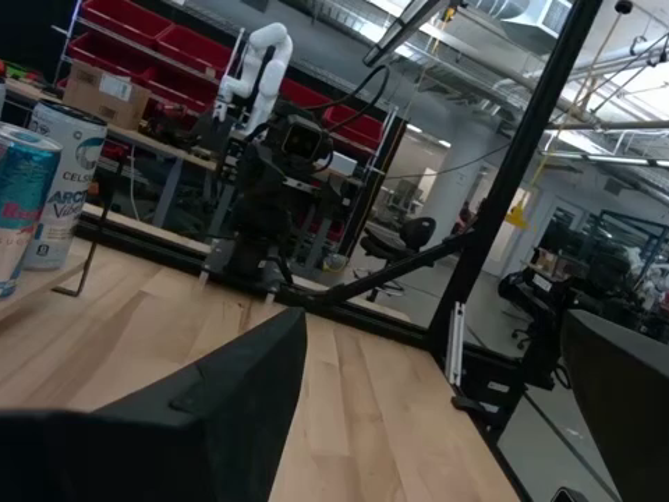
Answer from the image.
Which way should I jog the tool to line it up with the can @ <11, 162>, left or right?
Left.

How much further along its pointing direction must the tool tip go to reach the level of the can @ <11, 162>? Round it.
23 centimeters.

